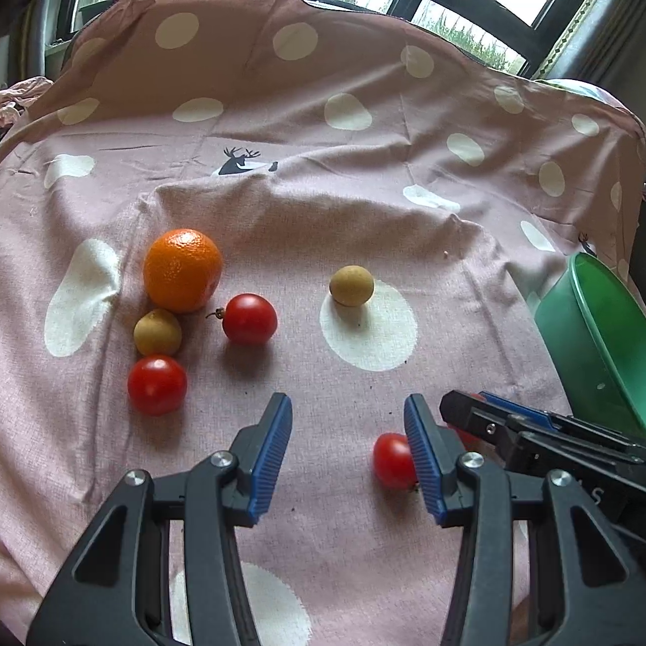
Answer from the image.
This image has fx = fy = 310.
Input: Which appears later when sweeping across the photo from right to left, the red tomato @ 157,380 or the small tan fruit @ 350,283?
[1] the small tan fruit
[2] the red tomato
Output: [2] the red tomato
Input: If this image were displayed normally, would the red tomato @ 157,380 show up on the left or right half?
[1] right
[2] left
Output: [2] left
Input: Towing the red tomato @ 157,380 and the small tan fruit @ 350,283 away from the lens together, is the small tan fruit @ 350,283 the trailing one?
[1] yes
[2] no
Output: [2] no
